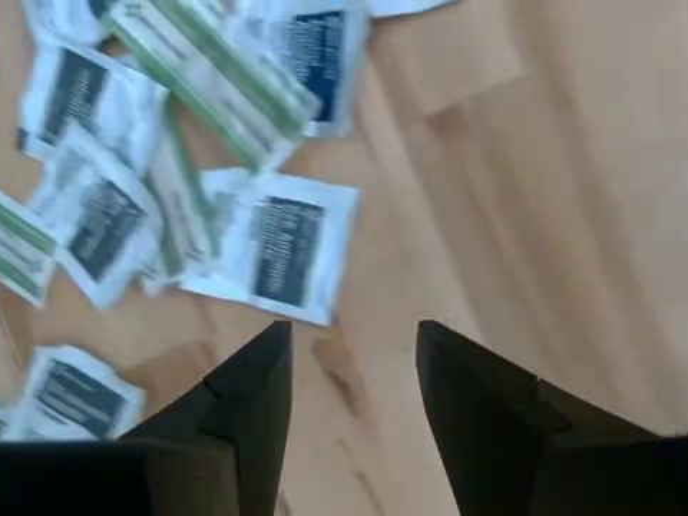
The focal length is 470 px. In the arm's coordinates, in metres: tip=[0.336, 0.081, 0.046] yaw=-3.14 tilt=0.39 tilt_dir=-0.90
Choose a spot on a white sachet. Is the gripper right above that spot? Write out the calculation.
White sachet: at (76, 406)
Spot straight below the gripper: (384, 303)
Gap right in the picture ~ -0.123 m
Gap up in the picture ~ -0.047 m
Picture right, in the arm's axes = (cos(yaw), sin(yaw)) = (cos(-3.14), sin(-3.14)) = (-1.000, -0.002)
Picture up, in the arm's axes = (-sin(yaw), cos(yaw)) = (0.002, -1.000)
Move = gap right * picture right + gap up * picture up = -0.123 * (-1.000, -0.002) + (-0.047) * (0.002, -1.000) = (0.123, 0.047) m
Target = tip + move = (0.336, 0.081) + (0.123, 0.047) = (0.459, 0.128) m
Length of the move = sqrt(0.123**2 + 0.047**2) = 0.132 m
Lined up (within 0.02 m)? 0.132 >= 0.02, so no
